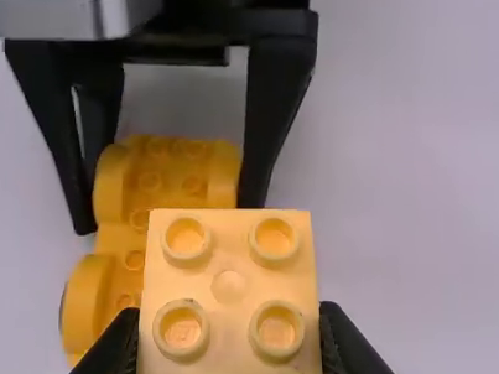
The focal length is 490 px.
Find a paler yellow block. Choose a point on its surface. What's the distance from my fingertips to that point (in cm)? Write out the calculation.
Where the fingertips would meet: pixel (227, 334), depth ≈ 9.5 cm
Paler yellow block: pixel (229, 362), depth ≈ 8.1 cm
Forward = object depth − fingertip depth = 8.1 − 9.5 = -1.4 cm
Right of the fingertips ≈ 0.0 cm
Down from the fingertips ≈ -0.1 cm
Distance = √(forward² + right² + down²) = √((-1.4)² + 0.0² + (-0.1)²) = 1.4 cm
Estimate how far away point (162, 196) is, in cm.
18.5
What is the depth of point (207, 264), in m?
0.091
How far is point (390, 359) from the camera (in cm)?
18.6
